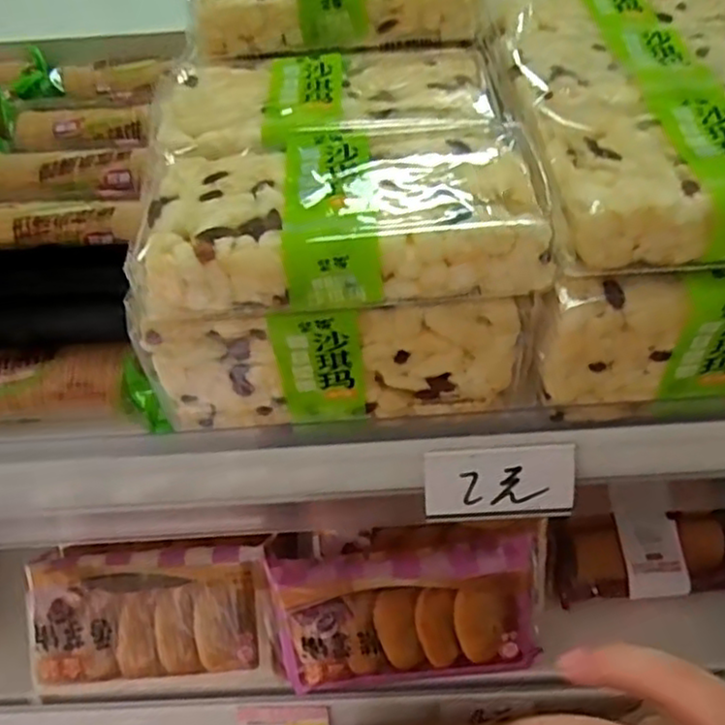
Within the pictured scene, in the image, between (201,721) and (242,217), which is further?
(201,721)

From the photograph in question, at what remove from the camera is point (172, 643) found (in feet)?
1.733

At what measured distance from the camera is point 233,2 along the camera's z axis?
357mm

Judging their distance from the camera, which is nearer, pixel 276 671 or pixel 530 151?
pixel 530 151

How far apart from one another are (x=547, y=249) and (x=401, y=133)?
91mm

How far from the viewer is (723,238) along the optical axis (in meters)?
0.264

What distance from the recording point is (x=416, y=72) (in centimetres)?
35.0

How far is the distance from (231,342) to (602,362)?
0.497ft

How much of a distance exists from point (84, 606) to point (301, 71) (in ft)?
1.314

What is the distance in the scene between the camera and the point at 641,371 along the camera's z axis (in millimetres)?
305

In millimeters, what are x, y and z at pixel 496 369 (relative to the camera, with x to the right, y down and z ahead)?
(58, 3, 310)

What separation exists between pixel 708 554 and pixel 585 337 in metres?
0.374

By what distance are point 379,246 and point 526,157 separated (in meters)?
0.078

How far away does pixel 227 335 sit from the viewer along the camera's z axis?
0.285m

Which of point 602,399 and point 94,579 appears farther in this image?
point 94,579

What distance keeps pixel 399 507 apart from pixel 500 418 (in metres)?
0.066

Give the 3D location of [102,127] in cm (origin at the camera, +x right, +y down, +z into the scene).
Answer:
(-15.2, -13.7, 42.0)

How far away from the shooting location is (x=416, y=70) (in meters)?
0.351

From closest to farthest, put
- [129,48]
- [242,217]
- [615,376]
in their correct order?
1. [242,217]
2. [615,376]
3. [129,48]

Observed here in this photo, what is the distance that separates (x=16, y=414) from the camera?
0.328m

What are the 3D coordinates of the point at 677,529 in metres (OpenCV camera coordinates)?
(0.248, 0.132, 0.569)

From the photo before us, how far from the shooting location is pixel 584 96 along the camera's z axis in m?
0.324

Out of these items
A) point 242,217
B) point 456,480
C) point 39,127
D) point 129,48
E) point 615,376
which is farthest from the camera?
point 129,48
